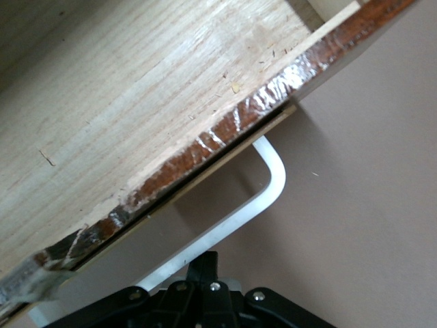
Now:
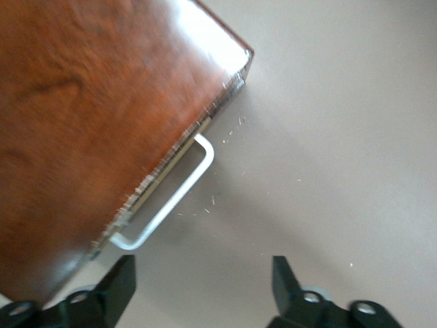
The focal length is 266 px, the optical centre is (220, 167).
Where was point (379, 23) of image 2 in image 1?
out of view
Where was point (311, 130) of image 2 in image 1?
[351, 97]
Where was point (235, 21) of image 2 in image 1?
out of view
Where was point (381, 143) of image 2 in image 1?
out of view
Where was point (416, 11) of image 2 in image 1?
out of view
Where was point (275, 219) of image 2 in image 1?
[262, 233]
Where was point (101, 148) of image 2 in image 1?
out of view
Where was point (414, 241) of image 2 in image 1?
out of view
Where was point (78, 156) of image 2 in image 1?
out of view
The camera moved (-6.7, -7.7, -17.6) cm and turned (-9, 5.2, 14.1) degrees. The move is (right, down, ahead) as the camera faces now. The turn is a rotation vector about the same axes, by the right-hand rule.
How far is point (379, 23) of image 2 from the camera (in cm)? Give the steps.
Match in image 1: out of view, so can't triangulate
Depth ~ 39.9 cm
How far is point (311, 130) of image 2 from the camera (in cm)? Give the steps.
Match in image 1: (351, 97)
Lens distortion: small
Without the rotation = (351, 97) rotated by (9, -5.2, -14.1) degrees = (303, 26)
Parallax in y = 26 - 130 = -104 px
Pixels from centre = 26 - 167 = -141 px
Depth = (focal length * move down - pixels from centre * move ahead) / parallax = (266 * (-7.7) - (-141) * (-17.6)) / (-104) = (-2048.2 - 2481.6) / (-104) = -4529.8 / (-104) = 43.6 cm
